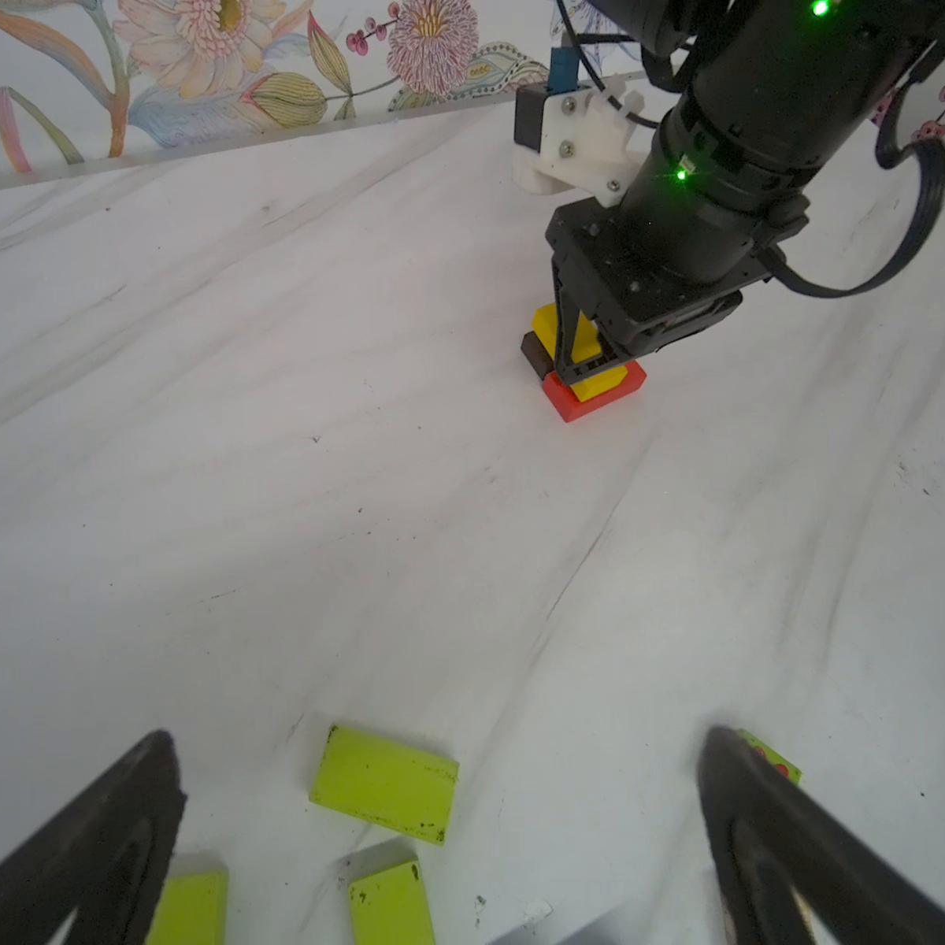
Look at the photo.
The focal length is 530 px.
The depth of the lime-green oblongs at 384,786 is 23.0 centimetres.
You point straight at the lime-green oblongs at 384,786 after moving 2.3 centimetres left and 13.3 centimetres down.
